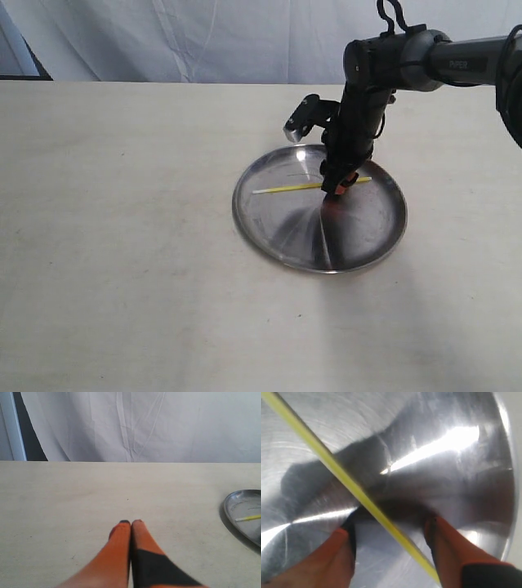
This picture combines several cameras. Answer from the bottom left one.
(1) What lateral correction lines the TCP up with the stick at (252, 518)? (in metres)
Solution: Right 0.269 metres.
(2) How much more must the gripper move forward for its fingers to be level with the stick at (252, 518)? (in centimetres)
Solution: Around 29.1 centimetres.
